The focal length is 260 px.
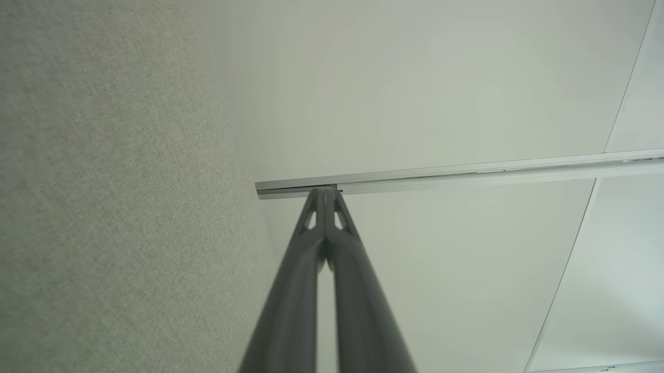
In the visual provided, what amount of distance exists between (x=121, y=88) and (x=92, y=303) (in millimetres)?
146

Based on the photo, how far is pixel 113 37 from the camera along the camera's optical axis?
0.176m

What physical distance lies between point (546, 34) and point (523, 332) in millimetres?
1033

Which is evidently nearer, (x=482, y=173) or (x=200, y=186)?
(x=200, y=186)

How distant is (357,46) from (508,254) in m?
0.794

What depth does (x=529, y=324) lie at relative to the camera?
92.3 cm

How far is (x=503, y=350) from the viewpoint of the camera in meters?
0.994

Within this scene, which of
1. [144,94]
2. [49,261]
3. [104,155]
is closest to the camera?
[49,261]

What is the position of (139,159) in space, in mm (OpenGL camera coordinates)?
(-145, 14, -189)

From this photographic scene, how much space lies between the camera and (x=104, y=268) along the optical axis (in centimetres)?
15.4

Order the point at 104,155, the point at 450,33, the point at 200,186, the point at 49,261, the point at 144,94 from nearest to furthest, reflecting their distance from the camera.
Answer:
1. the point at 49,261
2. the point at 104,155
3. the point at 144,94
4. the point at 200,186
5. the point at 450,33

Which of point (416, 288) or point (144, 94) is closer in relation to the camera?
point (144, 94)

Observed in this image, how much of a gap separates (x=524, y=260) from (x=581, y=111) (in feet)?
1.593

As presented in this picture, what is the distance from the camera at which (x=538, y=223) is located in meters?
0.747

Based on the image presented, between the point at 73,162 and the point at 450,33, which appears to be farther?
the point at 450,33

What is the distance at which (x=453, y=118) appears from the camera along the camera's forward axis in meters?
0.663

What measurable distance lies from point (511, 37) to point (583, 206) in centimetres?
53.3

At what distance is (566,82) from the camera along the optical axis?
0.609 meters

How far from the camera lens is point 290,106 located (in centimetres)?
66.5

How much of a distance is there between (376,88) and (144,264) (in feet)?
1.956

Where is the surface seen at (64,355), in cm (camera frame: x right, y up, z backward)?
(-14.7, -9.8, -12.7)

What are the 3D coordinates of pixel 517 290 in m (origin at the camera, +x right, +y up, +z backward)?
(0.666, -0.403, -0.879)

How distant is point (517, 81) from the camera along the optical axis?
0.616m
